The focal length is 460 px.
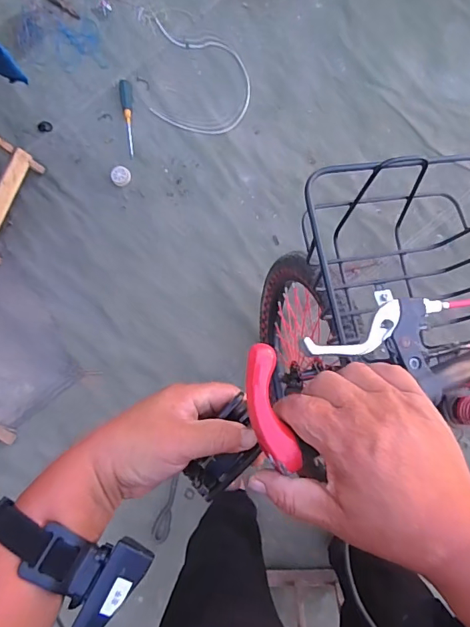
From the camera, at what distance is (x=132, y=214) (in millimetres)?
1229

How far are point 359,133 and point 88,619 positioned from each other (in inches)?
47.81

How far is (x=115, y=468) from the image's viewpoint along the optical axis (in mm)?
329

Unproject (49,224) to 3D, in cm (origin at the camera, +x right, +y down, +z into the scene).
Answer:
(-49.5, -23.5, 123.5)

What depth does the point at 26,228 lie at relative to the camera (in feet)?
4.066

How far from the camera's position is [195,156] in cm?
123.3

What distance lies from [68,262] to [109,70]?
530 millimetres

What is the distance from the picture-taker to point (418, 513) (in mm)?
242

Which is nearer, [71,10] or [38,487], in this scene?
[38,487]

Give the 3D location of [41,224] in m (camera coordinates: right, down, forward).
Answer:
(-0.516, -0.236, 1.236)

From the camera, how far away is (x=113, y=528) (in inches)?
44.08

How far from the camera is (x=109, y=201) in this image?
4.022 ft

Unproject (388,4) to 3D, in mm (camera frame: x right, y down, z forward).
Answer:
(402, -805, 1207)

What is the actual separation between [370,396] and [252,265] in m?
0.932

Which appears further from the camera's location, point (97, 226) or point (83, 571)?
point (97, 226)

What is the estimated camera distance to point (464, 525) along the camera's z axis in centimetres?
24.2

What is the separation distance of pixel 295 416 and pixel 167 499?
99.4 centimetres

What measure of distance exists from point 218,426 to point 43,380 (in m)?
1.040

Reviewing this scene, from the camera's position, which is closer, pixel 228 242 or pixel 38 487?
pixel 38 487

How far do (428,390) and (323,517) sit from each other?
12.1 cm

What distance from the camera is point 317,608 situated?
1017 mm
